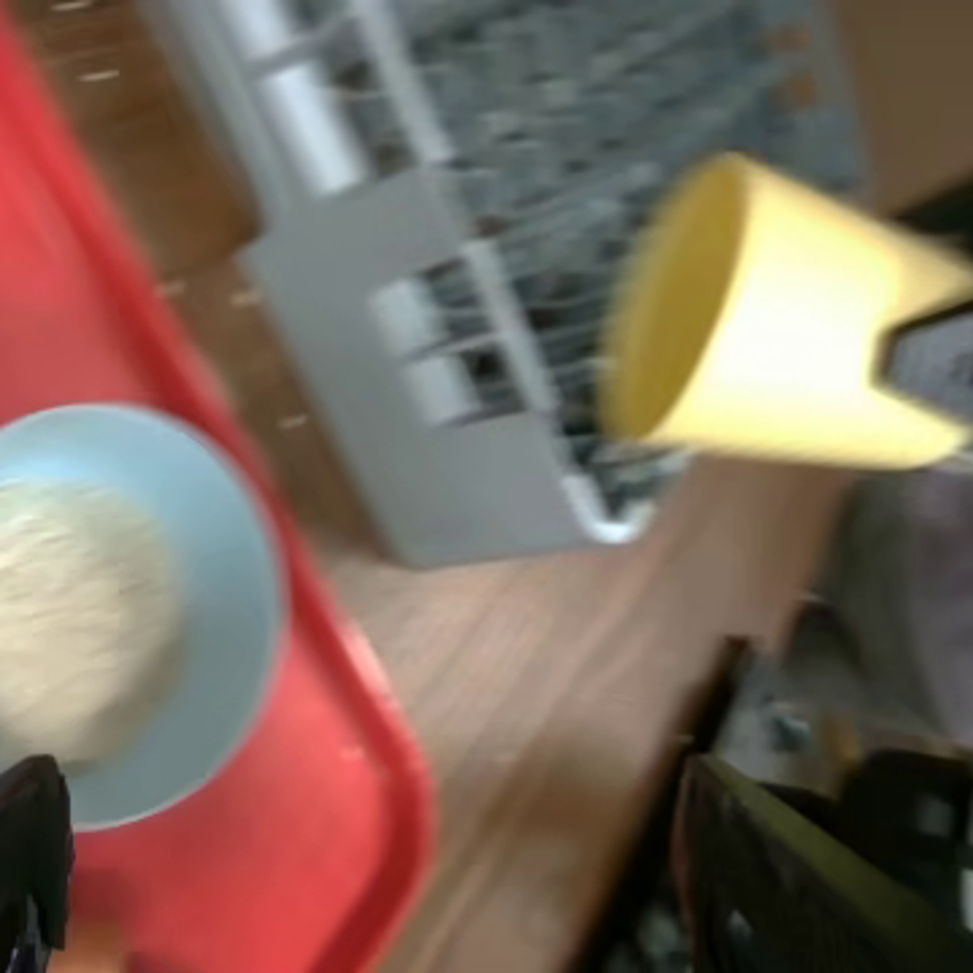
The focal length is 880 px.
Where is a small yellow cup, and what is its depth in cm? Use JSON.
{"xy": [771, 282], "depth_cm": 20.2}
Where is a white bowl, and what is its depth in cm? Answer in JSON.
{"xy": [117, 447], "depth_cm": 27.8}
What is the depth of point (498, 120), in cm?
46.4
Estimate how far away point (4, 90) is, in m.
0.28
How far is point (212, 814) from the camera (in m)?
0.32
